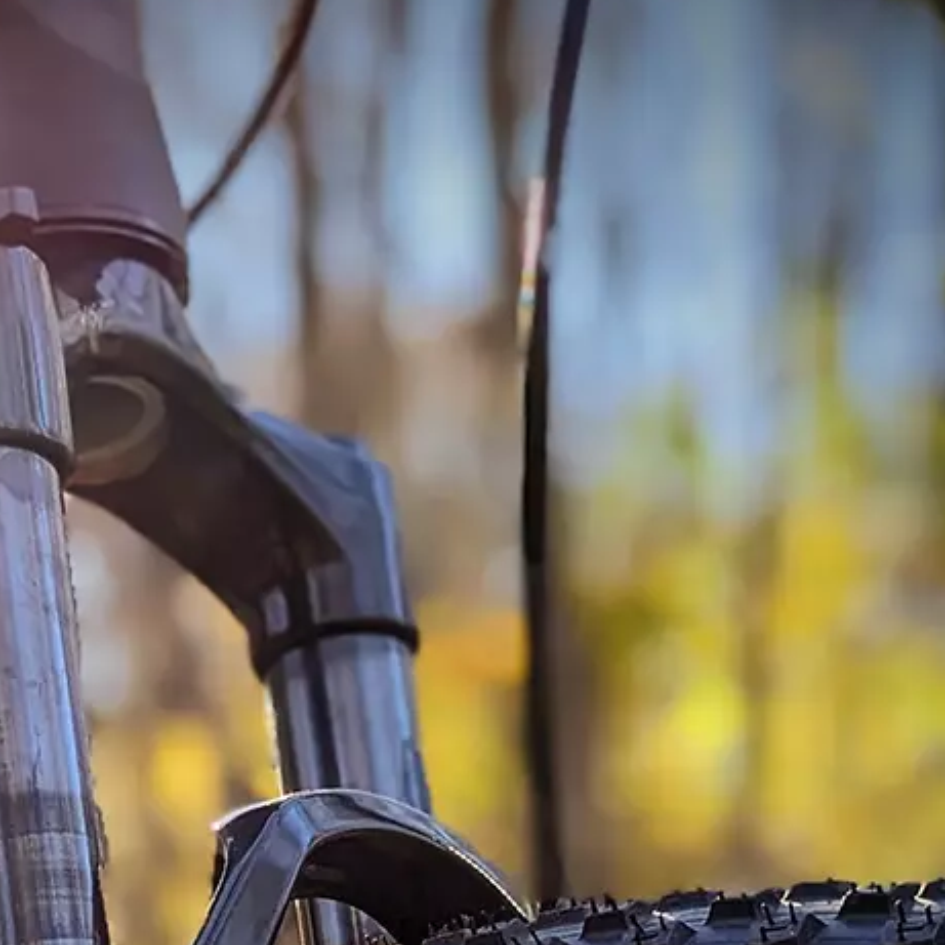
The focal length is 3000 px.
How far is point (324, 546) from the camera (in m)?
0.697
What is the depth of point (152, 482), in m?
0.697
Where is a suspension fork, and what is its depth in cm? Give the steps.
Location: (257, 544)
Edge pixels: (103, 267), (380, 931)
Size in the image = √((380 − 103)² + (931 − 267)²) = 719 px
Real size ≈ 16.6 cm
Depth = focal length × real size / size in the image = 3000 × 16.6 / 719 = 69.3 cm
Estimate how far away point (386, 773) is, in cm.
67.9
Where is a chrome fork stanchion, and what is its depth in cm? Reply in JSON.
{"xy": [347, 683], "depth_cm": 68.7}
